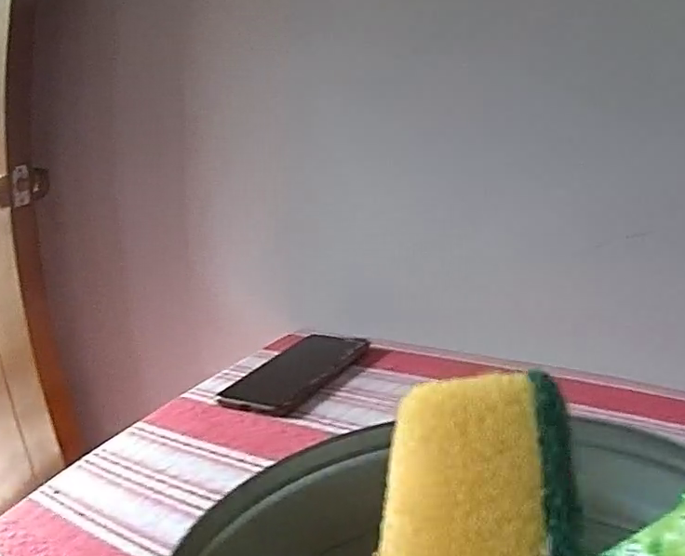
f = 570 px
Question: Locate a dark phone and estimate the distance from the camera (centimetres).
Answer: (293,372), 49.4 cm

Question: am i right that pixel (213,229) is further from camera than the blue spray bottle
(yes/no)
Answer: No blue spray bottle in view, so I can't say.

